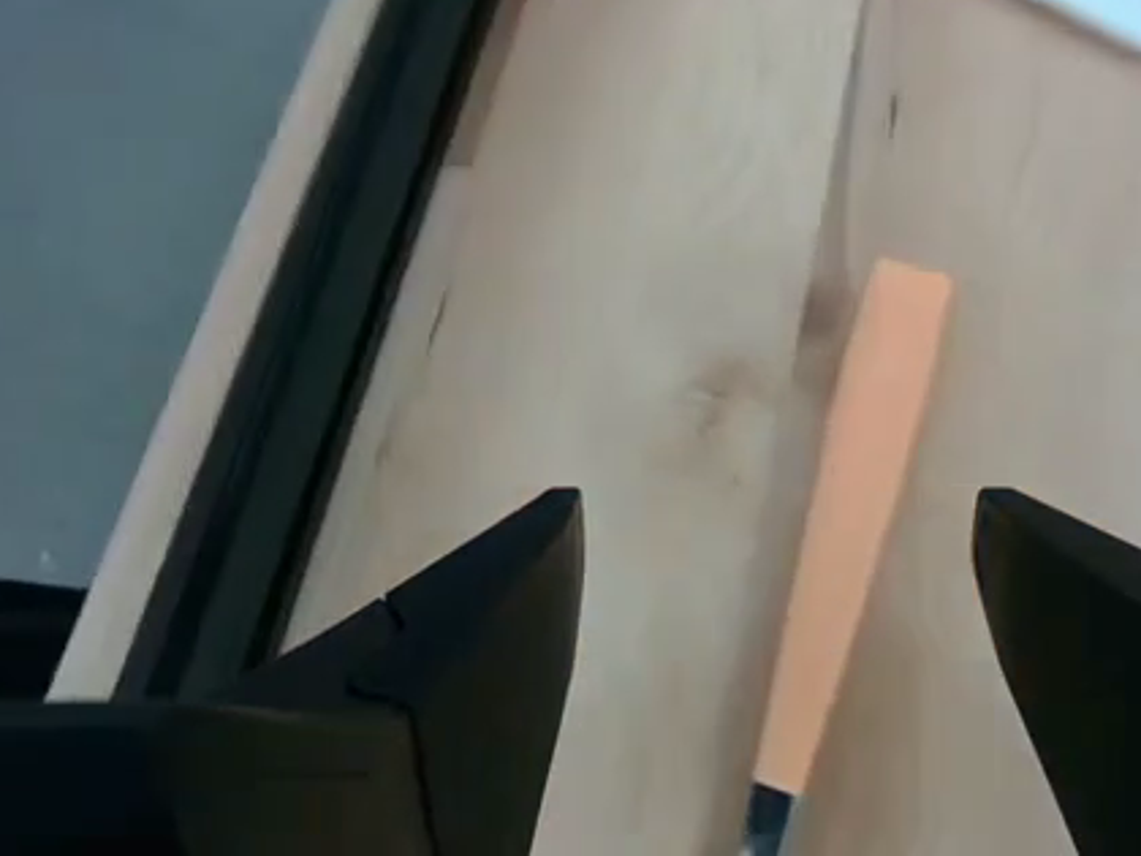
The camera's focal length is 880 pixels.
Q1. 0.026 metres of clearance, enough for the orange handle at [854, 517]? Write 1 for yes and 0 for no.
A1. 1

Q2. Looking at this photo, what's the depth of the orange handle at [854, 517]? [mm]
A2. 180 millimetres.

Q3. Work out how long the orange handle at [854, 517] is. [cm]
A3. 11.1 centimetres.

